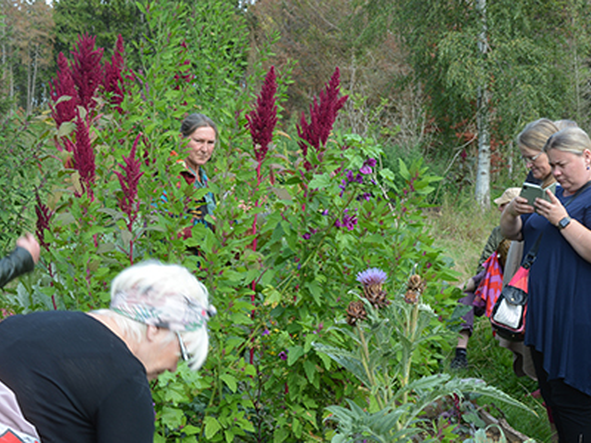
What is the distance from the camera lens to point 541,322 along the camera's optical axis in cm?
287

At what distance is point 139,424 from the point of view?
1366 millimetres

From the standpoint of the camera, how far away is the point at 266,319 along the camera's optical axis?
2457 millimetres

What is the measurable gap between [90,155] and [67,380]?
84 cm

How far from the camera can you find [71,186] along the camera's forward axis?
8.12ft

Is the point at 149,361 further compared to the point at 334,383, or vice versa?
the point at 334,383

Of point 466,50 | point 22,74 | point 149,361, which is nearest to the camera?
point 149,361

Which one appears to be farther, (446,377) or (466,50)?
(466,50)

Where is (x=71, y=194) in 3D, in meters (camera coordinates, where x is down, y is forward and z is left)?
(-0.10, 2.36, 0.82)

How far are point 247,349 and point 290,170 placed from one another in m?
0.70

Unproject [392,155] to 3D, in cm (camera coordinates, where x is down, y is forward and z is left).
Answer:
(-98, 948, -145)

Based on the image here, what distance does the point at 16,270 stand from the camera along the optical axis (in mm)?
2133

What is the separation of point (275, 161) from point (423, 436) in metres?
1.44

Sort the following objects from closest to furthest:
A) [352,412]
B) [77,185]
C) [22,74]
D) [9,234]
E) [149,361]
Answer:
[149,361]
[352,412]
[77,185]
[9,234]
[22,74]

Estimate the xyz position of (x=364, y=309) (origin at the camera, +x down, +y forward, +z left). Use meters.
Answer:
(0.26, 1.90, -0.21)

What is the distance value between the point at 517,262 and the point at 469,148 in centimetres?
924

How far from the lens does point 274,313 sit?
7.83 feet

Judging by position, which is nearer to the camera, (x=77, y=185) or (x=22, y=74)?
(x=77, y=185)

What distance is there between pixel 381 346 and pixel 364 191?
2.89 ft

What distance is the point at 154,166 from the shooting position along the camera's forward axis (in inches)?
93.2

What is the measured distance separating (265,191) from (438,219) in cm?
641

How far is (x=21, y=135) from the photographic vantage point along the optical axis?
11.1ft

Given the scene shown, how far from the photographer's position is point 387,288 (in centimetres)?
243
